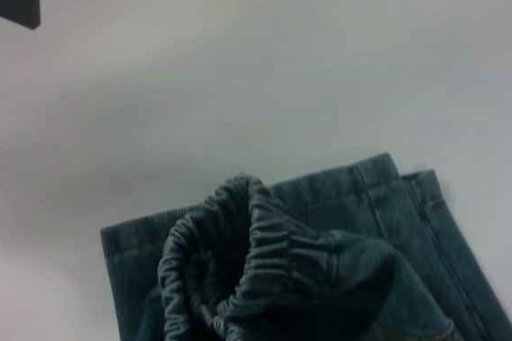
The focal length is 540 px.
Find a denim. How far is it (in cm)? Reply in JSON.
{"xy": [324, 299], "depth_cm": 25.1}
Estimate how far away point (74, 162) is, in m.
0.329
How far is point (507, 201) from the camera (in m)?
0.312
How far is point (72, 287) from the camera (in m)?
0.299
